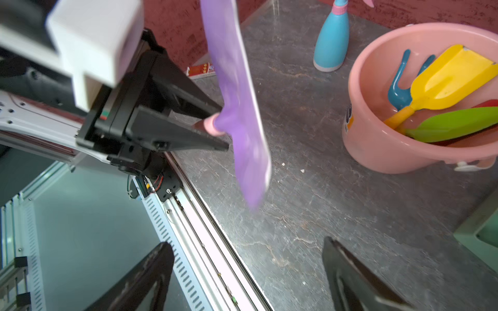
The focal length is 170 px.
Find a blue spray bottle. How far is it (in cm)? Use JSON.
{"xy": [331, 49], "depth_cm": 44.9}
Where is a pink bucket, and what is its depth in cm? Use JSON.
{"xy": [386, 151], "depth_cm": 28.1}
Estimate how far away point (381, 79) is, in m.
0.34
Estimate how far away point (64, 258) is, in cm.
49.5
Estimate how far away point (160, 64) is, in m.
0.14
